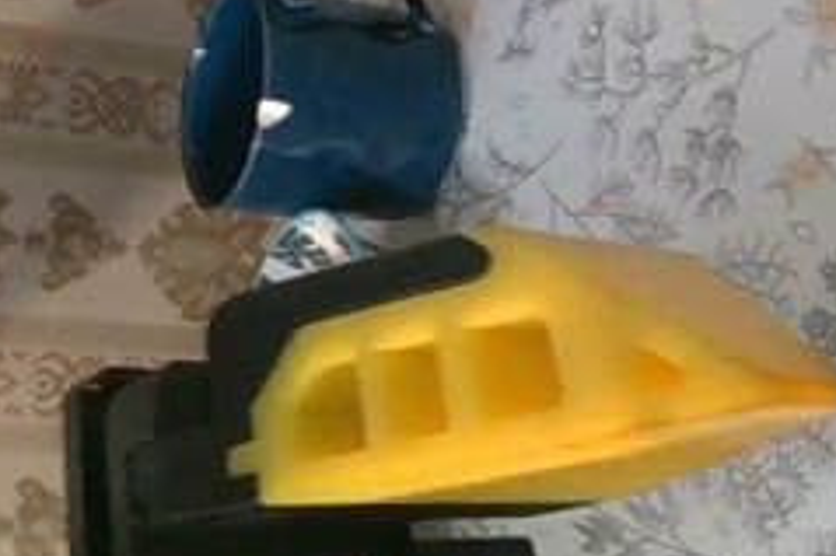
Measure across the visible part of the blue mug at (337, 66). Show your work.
Physical span ≈ 11.0 cm
Endpoints: (190, 66), (459, 66)
Apparent span = 459 − 190 = 269 px
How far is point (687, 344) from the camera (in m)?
0.136
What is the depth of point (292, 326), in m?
0.162
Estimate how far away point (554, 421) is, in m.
0.140
